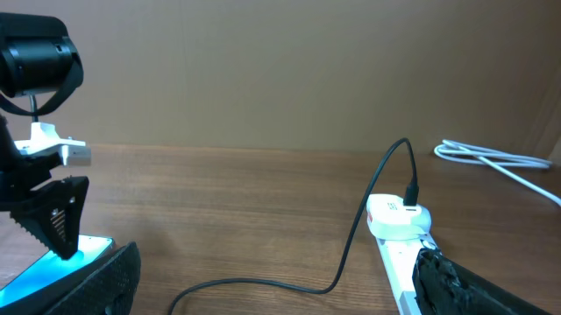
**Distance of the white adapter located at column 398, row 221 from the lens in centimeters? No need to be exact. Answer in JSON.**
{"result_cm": 33}

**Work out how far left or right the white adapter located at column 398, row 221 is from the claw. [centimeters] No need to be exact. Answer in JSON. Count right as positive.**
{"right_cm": 14}

